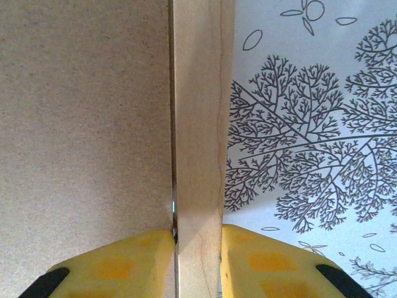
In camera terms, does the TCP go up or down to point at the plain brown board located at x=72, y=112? Up.
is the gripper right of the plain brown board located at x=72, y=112 Yes.
